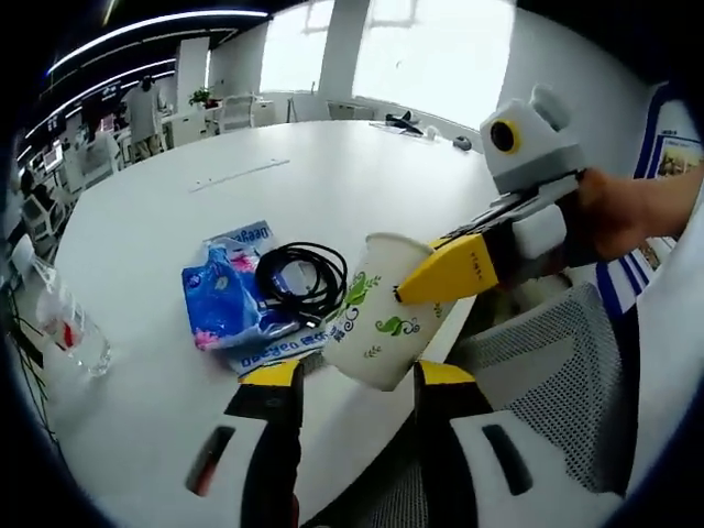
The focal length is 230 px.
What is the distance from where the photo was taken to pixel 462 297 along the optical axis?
0.103m

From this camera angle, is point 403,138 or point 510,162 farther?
point 403,138

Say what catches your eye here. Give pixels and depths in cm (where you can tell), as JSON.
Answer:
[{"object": "flat blue packet", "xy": [275, 350], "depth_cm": 18.4}, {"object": "blue tissue pack", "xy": [223, 295], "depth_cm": 21.0}, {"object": "grey mesh chair", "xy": [550, 374]}, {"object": "clear plastic bottle", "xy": [72, 330]}, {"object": "white paper cup", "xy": [380, 325], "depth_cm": 11.6}, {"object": "black cable coil", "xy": [303, 275]}]

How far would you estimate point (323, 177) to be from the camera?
21.00 inches

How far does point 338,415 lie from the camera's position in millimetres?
171

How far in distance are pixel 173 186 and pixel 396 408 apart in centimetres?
64.6

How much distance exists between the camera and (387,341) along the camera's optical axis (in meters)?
0.114

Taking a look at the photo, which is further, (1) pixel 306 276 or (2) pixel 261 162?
(2) pixel 261 162

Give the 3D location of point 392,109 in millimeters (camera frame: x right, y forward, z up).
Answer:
(396, 2333, 1833)

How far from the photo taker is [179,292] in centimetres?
22.6

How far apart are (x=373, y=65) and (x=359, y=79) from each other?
293mm

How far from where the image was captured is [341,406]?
17.8 centimetres

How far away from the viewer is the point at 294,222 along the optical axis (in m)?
0.372

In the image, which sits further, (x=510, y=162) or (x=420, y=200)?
(x=420, y=200)

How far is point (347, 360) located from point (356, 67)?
3.328 meters

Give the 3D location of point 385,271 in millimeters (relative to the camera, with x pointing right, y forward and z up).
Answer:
(14, 121, -5)

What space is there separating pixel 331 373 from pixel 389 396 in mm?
60

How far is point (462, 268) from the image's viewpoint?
10.0 centimetres
